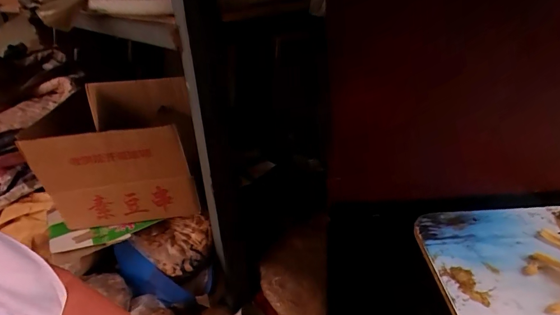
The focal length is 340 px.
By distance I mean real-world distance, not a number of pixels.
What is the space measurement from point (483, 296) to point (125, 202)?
0.636m

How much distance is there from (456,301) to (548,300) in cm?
9.5

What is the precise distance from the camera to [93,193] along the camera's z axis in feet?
2.228

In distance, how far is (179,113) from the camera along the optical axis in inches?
33.37

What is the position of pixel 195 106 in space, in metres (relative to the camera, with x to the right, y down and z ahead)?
(-0.142, -0.087, 0.572)

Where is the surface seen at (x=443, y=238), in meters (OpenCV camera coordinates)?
(0.216, 0.108, 0.450)

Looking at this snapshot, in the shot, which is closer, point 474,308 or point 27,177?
point 474,308

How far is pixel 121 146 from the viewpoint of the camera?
61.7 cm

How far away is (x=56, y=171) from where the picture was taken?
0.643 m

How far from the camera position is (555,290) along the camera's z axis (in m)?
0.376

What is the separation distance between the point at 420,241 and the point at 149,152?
1.574 ft

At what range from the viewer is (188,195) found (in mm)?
708

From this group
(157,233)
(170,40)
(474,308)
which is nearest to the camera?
(474,308)

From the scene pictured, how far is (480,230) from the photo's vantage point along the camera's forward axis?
45.7 cm

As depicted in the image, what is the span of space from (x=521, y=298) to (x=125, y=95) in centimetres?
83.9

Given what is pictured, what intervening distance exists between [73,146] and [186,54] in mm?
283

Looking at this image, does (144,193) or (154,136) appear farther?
(144,193)

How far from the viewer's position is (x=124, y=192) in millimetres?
686

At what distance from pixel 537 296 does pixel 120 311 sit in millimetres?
434

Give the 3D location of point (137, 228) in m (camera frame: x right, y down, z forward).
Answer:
(-0.309, 0.154, 0.736)

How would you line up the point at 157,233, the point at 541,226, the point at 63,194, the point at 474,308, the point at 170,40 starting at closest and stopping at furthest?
the point at 474,308 < the point at 541,226 < the point at 170,40 < the point at 63,194 < the point at 157,233

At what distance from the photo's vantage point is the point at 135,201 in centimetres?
70.4

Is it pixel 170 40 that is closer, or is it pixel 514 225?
pixel 514 225
